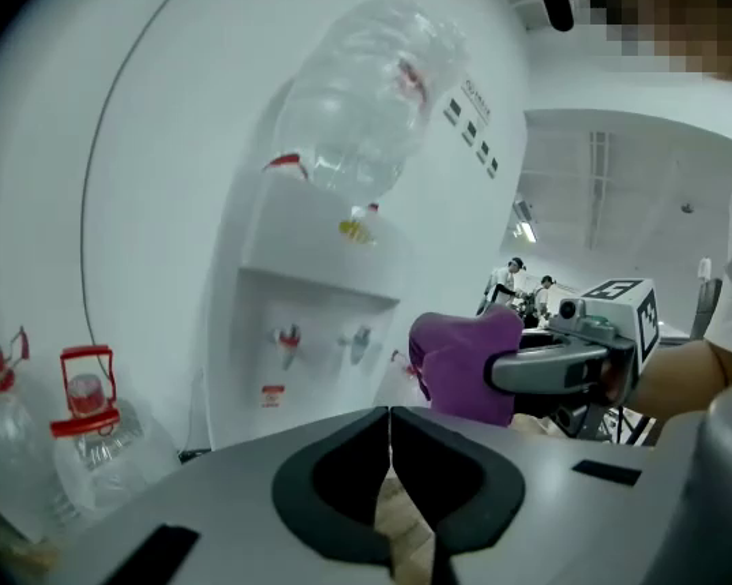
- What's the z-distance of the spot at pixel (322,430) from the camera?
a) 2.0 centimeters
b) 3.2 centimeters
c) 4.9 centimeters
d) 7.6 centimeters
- d
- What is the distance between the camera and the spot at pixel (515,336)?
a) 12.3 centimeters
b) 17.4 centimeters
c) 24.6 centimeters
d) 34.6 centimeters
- a
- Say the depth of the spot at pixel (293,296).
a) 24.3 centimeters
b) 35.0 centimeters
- a
